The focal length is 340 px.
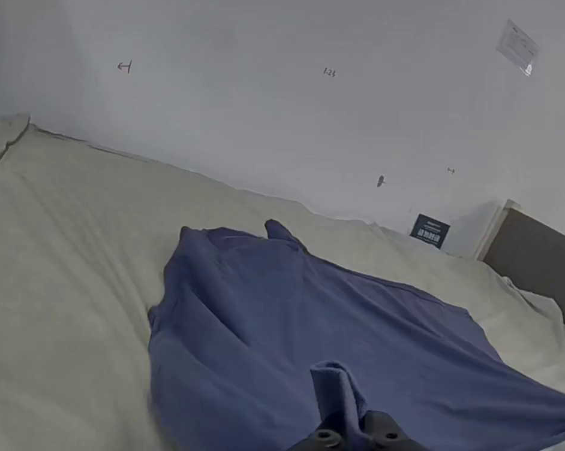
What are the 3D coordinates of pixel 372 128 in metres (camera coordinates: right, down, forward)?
(0.309, -0.352, 1.163)

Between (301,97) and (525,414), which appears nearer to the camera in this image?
(525,414)

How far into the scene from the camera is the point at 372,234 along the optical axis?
1.094 meters

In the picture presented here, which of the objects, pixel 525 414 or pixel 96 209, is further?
pixel 96 209

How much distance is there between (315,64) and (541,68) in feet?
3.348

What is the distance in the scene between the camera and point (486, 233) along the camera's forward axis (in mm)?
1339

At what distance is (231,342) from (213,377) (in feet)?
0.169

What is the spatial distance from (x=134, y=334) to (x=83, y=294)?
3.42 inches

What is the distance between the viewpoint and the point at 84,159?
79.4 centimetres

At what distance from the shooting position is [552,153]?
4.162 feet

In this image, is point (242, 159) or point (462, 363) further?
point (242, 159)

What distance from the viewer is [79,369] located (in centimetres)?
26.7

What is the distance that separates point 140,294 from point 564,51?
6.040 ft

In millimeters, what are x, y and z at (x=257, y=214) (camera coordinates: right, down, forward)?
(-63, -27, 858)

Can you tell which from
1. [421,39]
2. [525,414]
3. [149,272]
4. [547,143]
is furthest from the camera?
[547,143]

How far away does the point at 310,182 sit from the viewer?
120.6 cm

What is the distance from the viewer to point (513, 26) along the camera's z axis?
1.044 m

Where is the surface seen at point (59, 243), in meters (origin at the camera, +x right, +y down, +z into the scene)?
(-0.316, 0.016, 0.423)

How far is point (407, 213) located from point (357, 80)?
0.556 m

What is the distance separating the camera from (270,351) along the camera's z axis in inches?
13.89

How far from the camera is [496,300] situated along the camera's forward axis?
2.802 ft

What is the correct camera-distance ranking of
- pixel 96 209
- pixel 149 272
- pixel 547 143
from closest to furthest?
pixel 149 272 → pixel 96 209 → pixel 547 143

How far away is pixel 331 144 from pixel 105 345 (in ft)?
3.318
